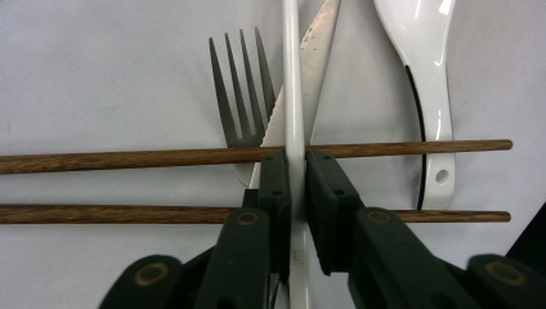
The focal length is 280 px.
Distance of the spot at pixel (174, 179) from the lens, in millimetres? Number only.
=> 115
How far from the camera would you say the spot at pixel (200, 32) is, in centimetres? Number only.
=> 11.5
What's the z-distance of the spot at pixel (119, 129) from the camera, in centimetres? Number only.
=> 11.2
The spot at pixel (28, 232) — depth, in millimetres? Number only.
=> 108
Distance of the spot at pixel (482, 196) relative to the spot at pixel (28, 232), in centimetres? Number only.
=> 20.1
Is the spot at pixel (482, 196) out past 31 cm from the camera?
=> no
